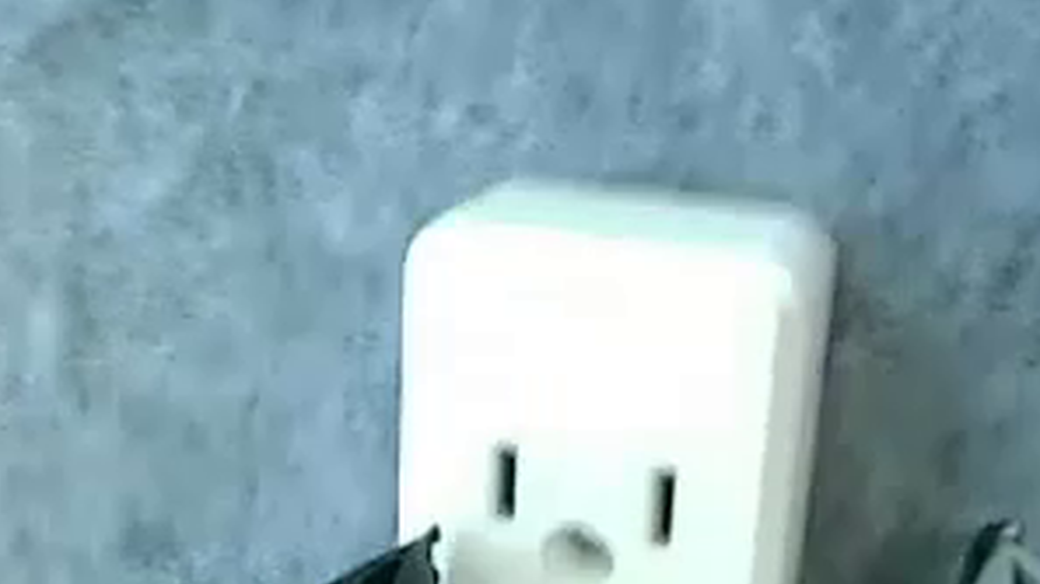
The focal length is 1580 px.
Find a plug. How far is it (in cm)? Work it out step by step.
Position in the image: (607, 340)
Endpoints: (399, 518), (796, 558)
Span in the image = sqrt((796 - 399)^2 + (558 - 518)^2) = 399 px
Actual span: about 3.1 cm
Depth = focal length * actual span / span in the image = 1580 * 3.1 / 399 = 12.3 cm
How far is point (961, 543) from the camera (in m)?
0.126
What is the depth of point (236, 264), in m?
0.138
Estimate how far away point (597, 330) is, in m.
0.116
